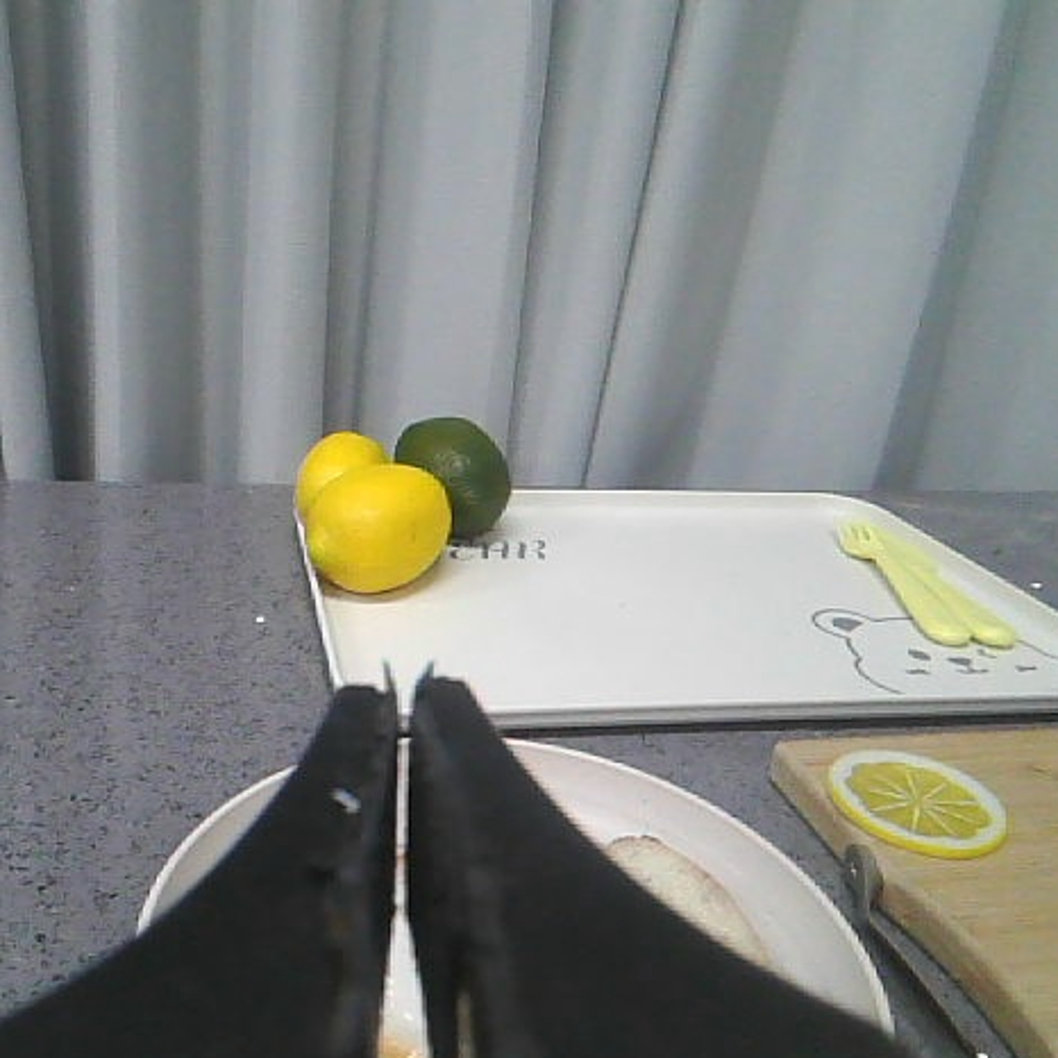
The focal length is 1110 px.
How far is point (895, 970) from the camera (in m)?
0.33
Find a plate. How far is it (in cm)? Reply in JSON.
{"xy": [611, 800], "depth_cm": 38.3}
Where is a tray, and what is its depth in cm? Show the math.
Position in the image: (602, 607)
Edges: (316, 609), (1052, 609)
Size in pixels = 1052 − 316 = 736 px
Real size ≈ 38.6 cm
Distance from the camera = focal length × real size ÷ size in pixels = 1110 × 38.6 ÷ 736 = 58.2 cm
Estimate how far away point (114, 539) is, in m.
0.63
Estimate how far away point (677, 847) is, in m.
0.36
